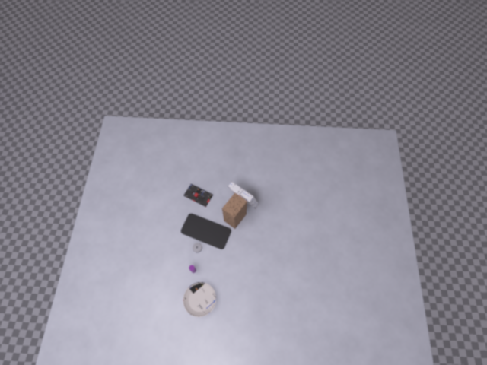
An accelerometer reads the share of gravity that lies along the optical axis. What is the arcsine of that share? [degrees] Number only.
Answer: 66
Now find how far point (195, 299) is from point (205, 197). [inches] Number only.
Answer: 13.3
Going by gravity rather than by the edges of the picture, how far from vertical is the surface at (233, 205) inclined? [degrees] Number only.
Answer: 90
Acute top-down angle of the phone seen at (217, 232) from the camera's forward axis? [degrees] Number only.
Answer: 69
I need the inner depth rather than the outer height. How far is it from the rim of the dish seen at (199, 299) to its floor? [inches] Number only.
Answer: 0.5
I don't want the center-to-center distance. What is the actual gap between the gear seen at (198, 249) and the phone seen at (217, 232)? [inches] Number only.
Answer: 0.3
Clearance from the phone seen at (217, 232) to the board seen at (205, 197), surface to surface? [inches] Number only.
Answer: 1.6
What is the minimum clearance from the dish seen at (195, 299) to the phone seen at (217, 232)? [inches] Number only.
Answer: 4.6
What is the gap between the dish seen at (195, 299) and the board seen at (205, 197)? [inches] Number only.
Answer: 10.0
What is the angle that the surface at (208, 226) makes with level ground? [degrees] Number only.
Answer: 0
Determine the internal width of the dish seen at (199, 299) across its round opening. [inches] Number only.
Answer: 3.9
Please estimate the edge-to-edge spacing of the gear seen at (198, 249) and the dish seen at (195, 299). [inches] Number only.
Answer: 3.8
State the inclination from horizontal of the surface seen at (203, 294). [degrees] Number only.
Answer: 0
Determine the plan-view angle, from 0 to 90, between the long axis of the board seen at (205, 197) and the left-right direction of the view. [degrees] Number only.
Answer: 27
